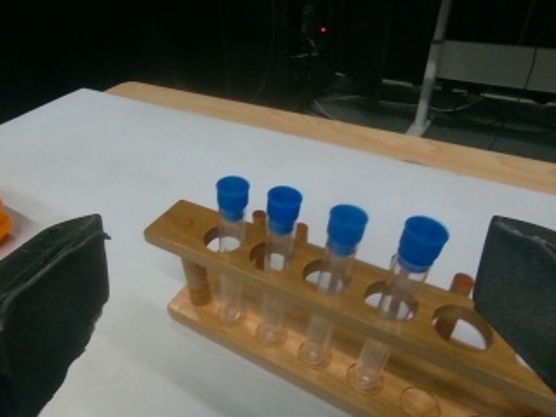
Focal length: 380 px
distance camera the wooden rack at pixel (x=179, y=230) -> About 21.2 cm from the camera.
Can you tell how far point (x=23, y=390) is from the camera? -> 5.8 cm, roughly.
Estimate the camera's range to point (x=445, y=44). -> Roughly 154.2 cm.
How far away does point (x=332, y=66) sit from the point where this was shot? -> 217.5 cm from the camera.
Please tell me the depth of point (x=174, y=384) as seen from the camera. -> Looks like 22.8 cm.
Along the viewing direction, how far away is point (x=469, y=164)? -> 44.7 cm, roughly.
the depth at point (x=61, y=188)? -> Roughly 39.9 cm from the viewpoint.
